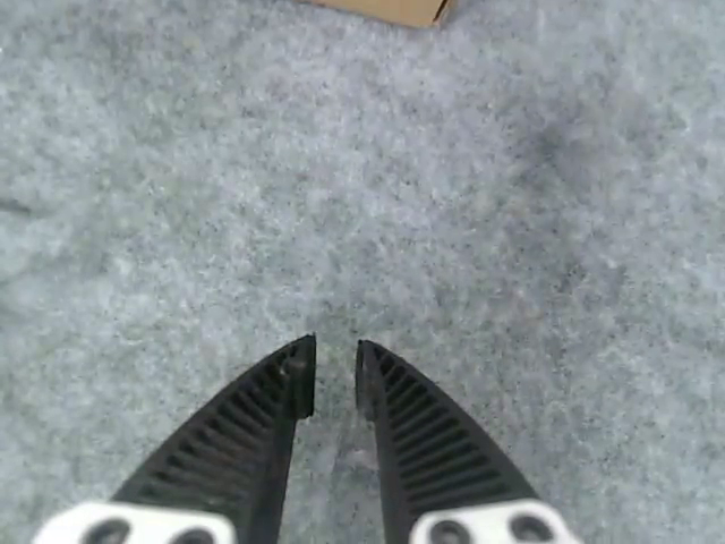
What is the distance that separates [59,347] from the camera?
15.8 centimetres

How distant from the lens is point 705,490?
177 millimetres

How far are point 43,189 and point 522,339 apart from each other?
163 millimetres

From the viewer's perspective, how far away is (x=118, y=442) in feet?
0.519

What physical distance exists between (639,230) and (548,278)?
0.038 m

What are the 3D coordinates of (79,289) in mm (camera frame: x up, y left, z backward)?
(-5, 91, -160)

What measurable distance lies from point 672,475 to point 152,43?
0.229m

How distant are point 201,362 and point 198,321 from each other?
0.043ft

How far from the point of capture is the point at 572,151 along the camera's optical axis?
0.184 m

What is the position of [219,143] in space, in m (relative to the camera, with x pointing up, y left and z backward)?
(0.043, 0.051, -0.171)

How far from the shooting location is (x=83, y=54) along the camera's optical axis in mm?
168

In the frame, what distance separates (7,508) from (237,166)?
0.417 ft

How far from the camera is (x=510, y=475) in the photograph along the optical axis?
88mm

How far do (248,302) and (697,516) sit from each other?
0.564 ft

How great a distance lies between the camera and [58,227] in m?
0.161

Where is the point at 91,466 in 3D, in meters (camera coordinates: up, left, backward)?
(-0.059, 0.086, -0.157)

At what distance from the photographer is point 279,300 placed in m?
0.168

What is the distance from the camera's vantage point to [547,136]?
183 mm
